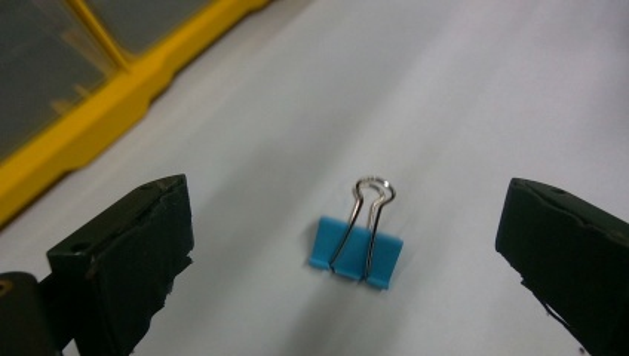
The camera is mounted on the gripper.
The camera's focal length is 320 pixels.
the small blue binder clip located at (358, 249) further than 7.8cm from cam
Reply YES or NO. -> YES
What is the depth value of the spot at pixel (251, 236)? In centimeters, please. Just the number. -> 17.8
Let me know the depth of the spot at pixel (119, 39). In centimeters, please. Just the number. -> 18.4
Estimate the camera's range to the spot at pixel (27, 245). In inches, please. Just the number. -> 7.0
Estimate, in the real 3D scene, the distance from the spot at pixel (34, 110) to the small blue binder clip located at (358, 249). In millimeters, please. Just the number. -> 186
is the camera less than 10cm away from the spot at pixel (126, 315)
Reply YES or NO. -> YES
